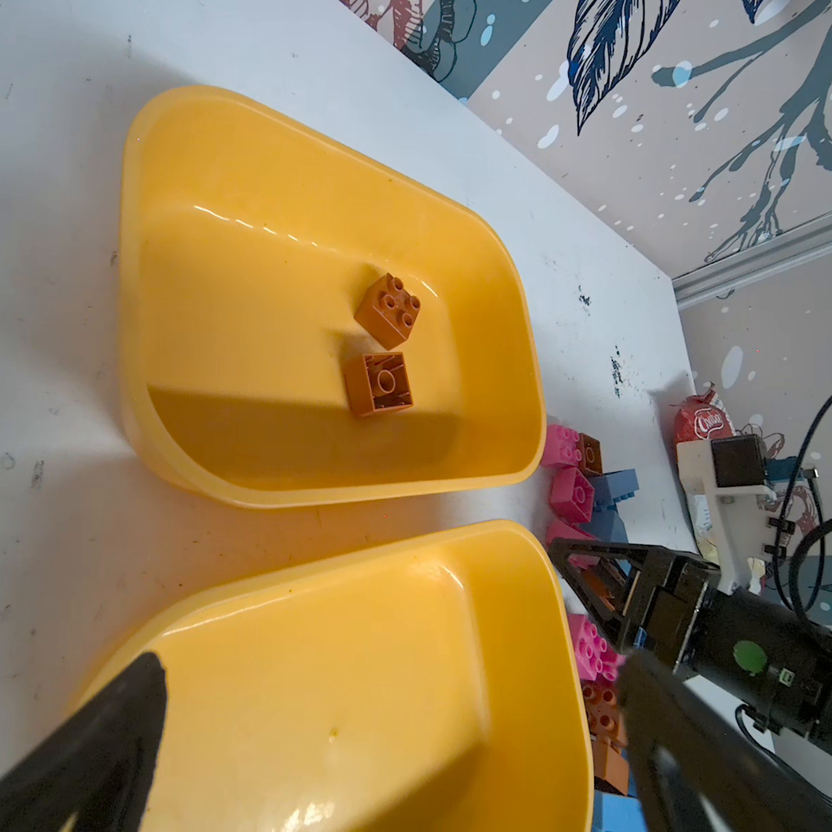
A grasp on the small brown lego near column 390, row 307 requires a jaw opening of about four centimetres.
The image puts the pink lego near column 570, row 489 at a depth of thirty-nine centimetres.
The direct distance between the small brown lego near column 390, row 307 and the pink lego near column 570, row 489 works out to twenty-two centimetres.
